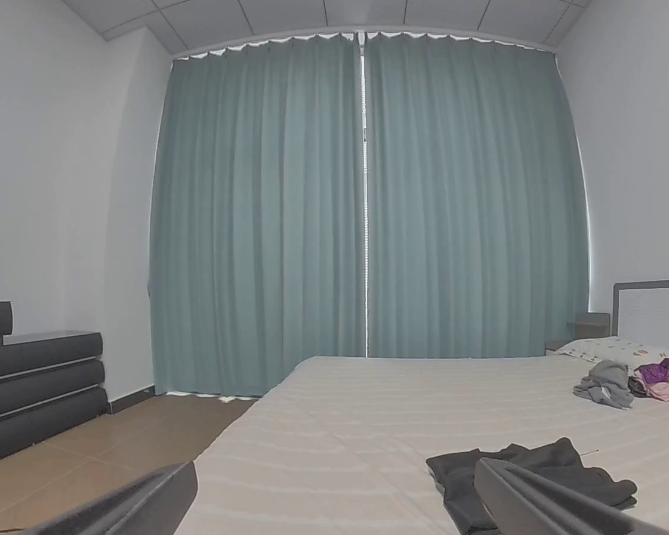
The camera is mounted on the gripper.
depth of the point at [206, 162]
In m, please.
Roughly 2.24 m from the viewpoint.
Quick one: depth of the point at [349, 461] (m)?
I'd say 0.51 m.
Between the point at [206, 162] and the point at [467, 210], what's the distance (m)?
Close to 1.91 m.
Find the distance between the point at [422, 298] and the camera. In m, please.
It's 1.98 m away.
